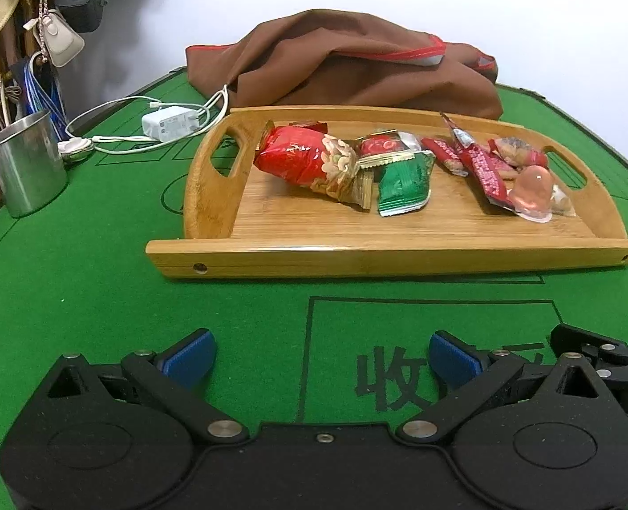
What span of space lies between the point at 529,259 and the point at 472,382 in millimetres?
148

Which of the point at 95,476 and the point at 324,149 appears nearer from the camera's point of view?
the point at 95,476

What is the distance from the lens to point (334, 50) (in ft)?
1.006

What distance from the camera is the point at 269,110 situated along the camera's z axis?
0.354 meters

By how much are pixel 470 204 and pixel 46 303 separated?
1.058 feet

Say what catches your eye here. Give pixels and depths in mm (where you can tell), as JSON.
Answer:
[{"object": "red peanut bag", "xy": [309, 163], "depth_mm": 217}, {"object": "brown cloth", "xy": [349, 66], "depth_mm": 340}, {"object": "green packet", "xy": [404, 186], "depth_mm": 220}, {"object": "red stick packet", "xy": [482, 172], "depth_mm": 238}, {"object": "wooden tray", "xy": [393, 257], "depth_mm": 177}, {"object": "clear jelly cup", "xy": [533, 190]}]

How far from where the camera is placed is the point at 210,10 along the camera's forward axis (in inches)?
25.69

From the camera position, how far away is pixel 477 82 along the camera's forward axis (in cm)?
33.8

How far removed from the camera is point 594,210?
8.68 inches

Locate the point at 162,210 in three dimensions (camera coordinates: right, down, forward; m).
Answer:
(-0.123, -0.036, 0.249)

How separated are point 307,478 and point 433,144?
12.10 inches

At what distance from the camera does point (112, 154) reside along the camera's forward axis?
1.133 ft

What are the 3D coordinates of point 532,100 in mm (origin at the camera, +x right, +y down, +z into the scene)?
(547, -389, 635)

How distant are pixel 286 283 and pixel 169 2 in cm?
89.4

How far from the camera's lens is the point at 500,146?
0.283m

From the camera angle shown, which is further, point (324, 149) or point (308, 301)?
point (324, 149)

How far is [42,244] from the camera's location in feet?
0.718

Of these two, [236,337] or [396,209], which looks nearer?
[236,337]
